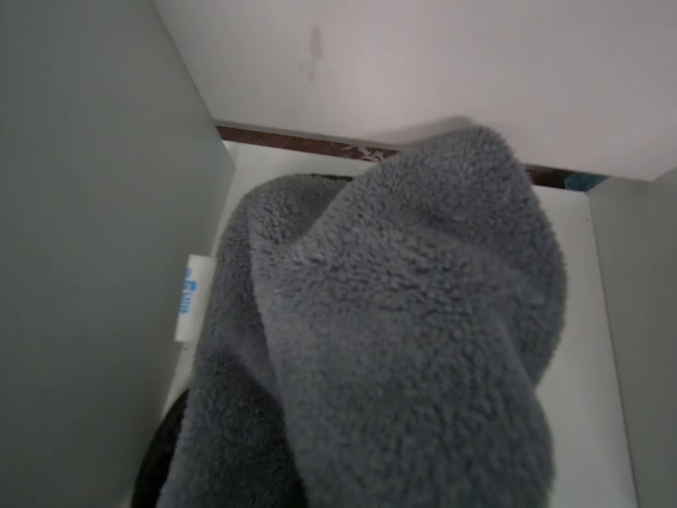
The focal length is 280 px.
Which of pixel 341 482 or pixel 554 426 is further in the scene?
pixel 554 426

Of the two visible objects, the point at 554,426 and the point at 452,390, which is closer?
the point at 452,390

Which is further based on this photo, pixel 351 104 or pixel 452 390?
pixel 351 104

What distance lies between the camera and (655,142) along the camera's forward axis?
0.283 ft

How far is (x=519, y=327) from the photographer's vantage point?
77 millimetres

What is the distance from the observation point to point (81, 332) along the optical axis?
2.99 inches

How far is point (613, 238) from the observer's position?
122mm

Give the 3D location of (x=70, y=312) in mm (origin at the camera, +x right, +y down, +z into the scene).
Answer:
(-64, 13, 72)

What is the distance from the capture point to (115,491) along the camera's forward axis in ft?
0.314

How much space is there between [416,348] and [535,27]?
0.079 meters

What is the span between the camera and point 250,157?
0.467ft

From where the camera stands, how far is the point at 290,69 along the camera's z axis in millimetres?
88

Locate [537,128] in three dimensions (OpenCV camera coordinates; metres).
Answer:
(0.066, -0.039, 0.090)

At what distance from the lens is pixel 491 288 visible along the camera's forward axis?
0.252ft

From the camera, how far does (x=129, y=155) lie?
0.081 m

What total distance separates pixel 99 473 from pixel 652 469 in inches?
7.33

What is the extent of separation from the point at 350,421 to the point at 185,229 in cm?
8.4

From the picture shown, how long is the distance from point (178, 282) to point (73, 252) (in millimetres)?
40

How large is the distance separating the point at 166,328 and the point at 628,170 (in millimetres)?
180

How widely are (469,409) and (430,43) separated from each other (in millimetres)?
88

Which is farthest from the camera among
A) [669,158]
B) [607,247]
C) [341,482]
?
[607,247]

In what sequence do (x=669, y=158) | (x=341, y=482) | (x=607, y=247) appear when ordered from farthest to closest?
(x=607, y=247)
(x=669, y=158)
(x=341, y=482)

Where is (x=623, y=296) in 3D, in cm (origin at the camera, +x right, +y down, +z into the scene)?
(12.3, 1.7, 11.5)
